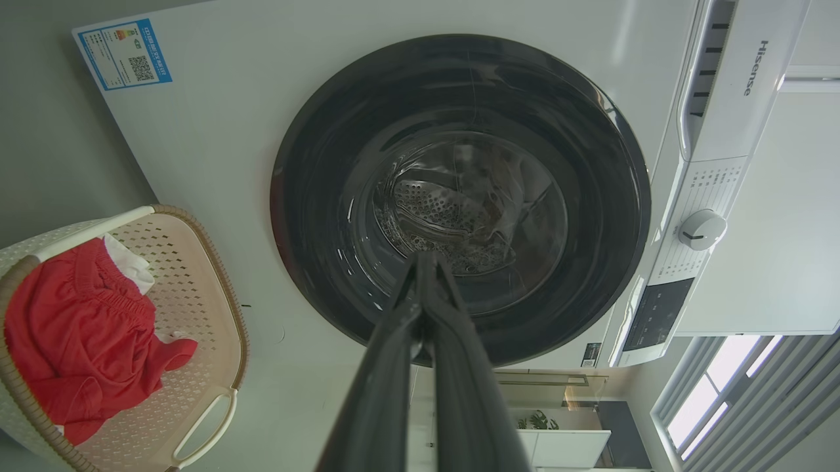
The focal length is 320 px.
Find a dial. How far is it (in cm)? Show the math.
Pixel: (702, 230)
Opposite edges: (689, 247), (713, 211)
Apparent size = √((713 - 689)² + (247 - 211)²) = 43 px
Actual size ≈ 5.3 cm
Depth = focal length · actual size / apparent size = 320 · 5.3 / 43 = 39.4 cm
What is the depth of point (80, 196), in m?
0.39
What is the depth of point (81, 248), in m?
0.34
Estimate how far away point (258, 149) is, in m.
0.40
